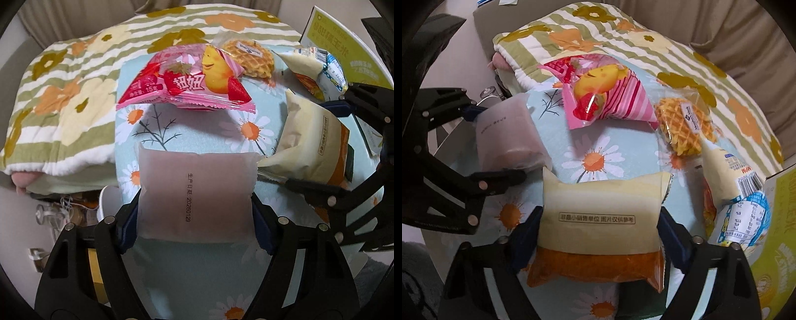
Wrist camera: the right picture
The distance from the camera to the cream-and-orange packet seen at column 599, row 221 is 8.5 cm.
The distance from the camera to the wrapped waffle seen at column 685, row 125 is 14.4 cm.
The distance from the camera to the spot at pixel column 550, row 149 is 15.2 cm.
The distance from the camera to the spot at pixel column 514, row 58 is 42.8 cm.
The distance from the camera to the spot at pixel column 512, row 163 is 10.5 cm.
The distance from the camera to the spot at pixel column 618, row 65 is 11.1 cm.
